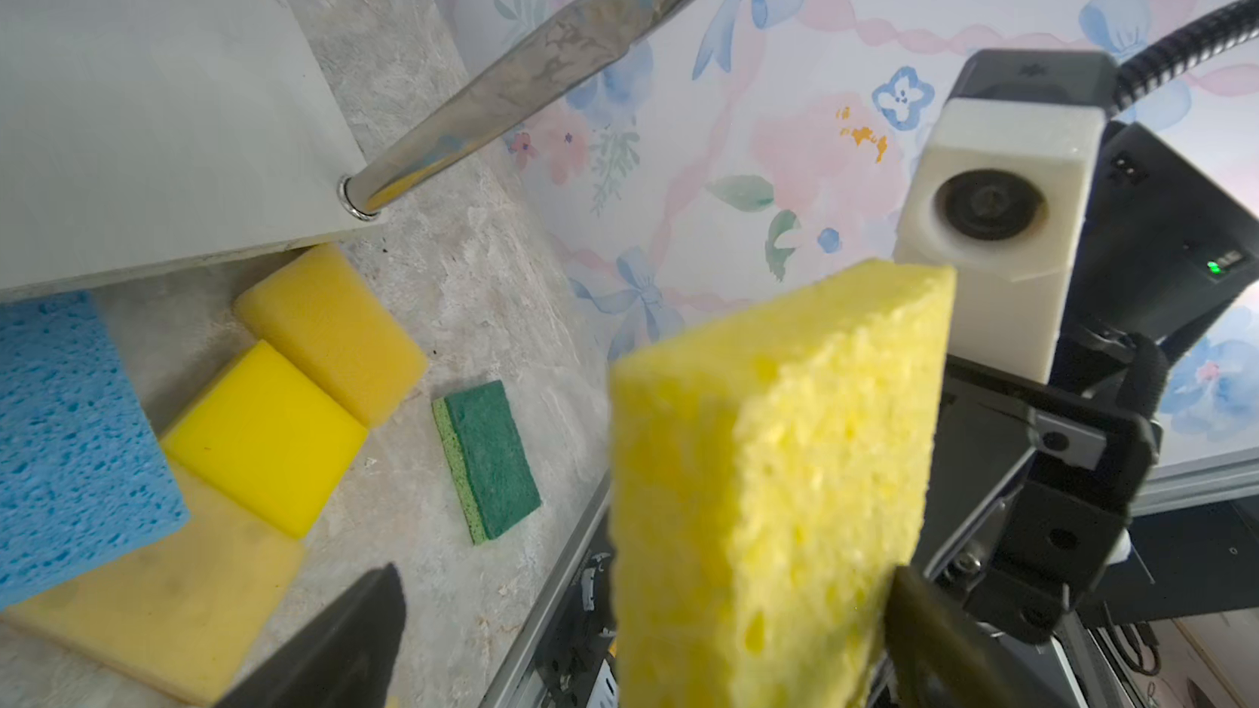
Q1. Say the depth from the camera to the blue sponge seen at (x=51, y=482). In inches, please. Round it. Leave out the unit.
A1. 8

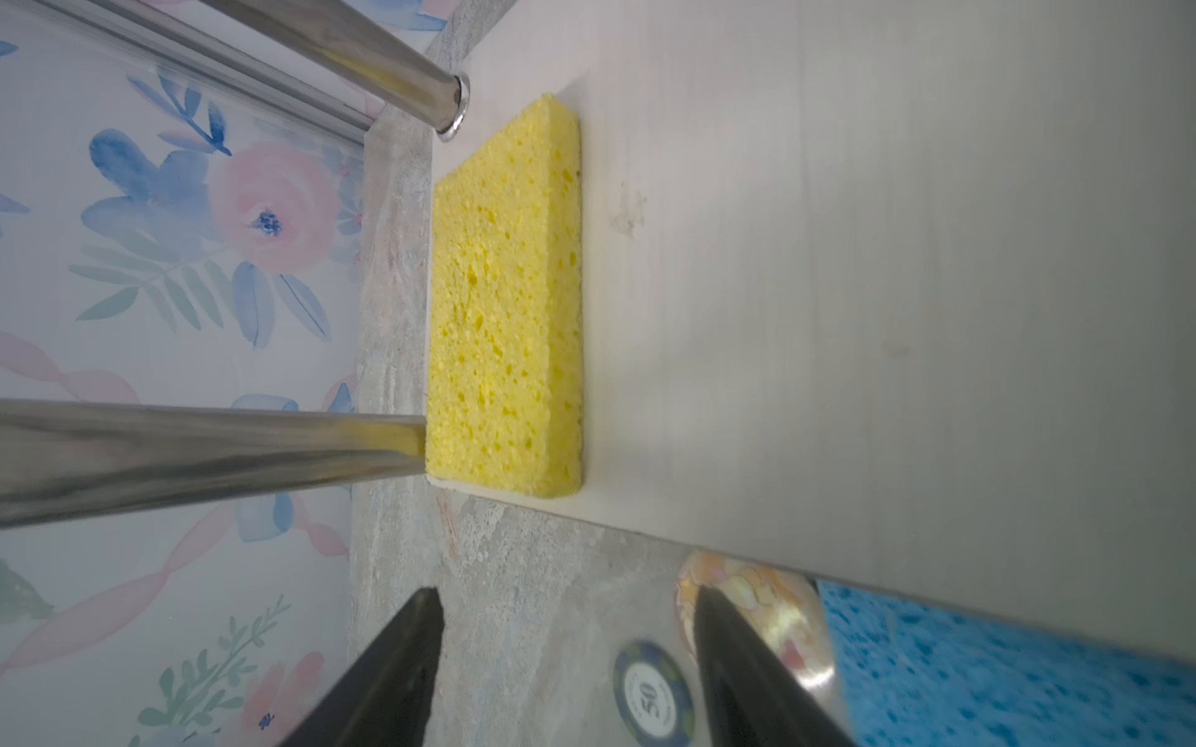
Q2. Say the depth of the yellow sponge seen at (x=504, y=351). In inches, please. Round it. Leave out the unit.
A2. 6

